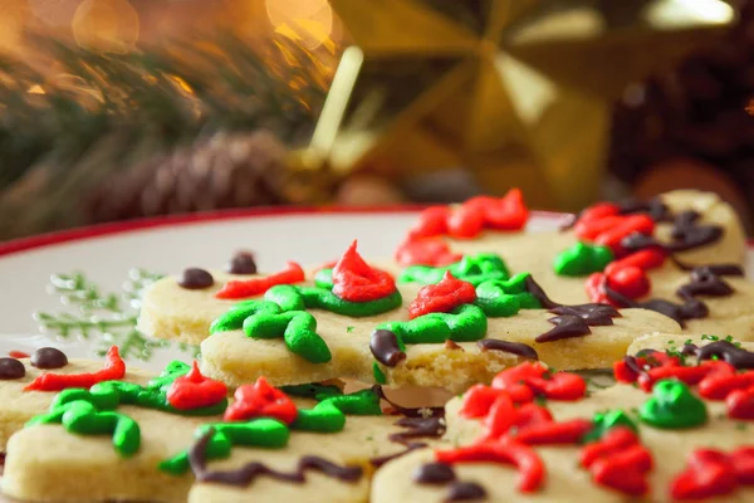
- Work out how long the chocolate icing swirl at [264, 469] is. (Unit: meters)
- roughly 0.026 meters
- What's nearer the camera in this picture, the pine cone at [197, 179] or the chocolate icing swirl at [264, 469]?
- the chocolate icing swirl
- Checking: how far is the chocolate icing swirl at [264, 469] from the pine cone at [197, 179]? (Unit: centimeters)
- roughly 21.0 centimeters
